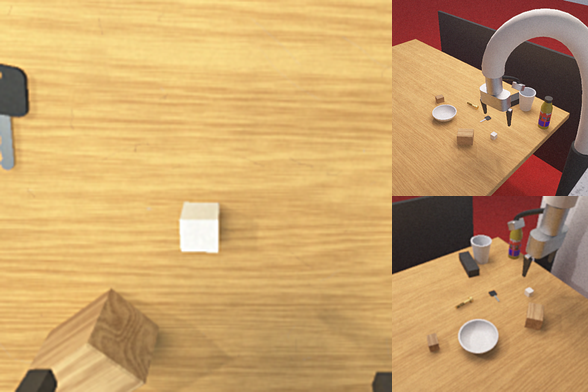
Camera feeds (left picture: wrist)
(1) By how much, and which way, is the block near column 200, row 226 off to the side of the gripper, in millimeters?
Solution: 14 mm to the left
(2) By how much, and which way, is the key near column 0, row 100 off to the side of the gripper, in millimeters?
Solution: 107 mm to the left
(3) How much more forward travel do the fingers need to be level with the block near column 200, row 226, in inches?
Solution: 3.2 in
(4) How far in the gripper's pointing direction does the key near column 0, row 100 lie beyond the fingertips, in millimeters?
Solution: 101 mm
